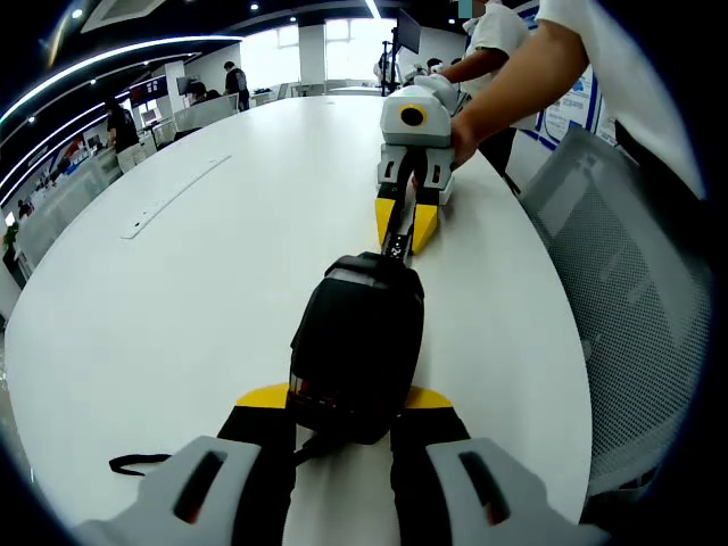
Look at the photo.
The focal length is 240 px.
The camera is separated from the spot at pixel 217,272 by 0.201 m.
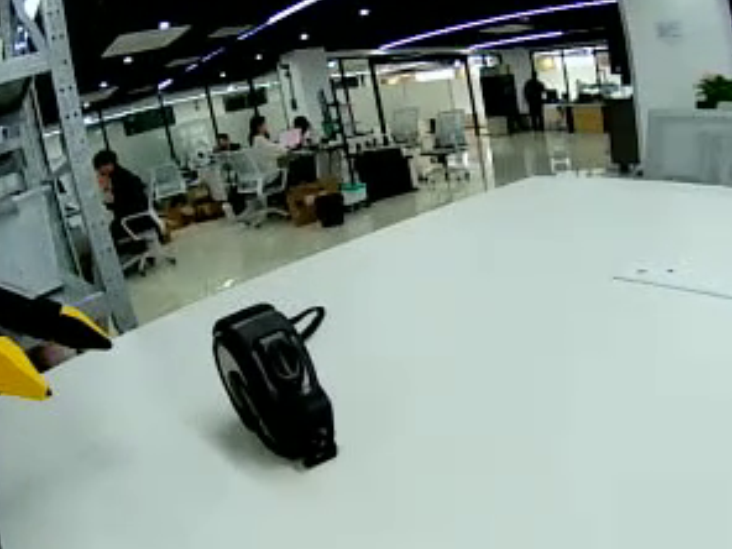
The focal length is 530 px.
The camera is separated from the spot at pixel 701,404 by 0.277 m.
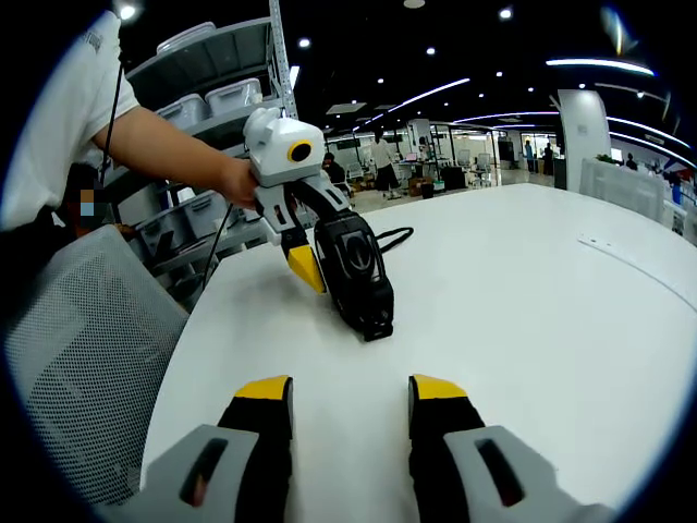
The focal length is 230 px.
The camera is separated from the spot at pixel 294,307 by 0.238 m.
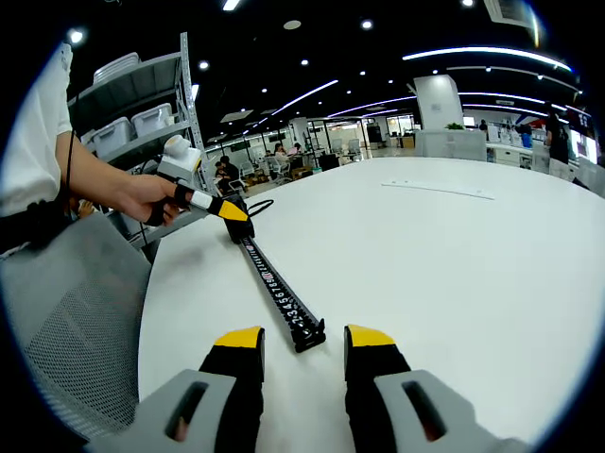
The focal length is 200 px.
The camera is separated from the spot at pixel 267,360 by 0.125 m.
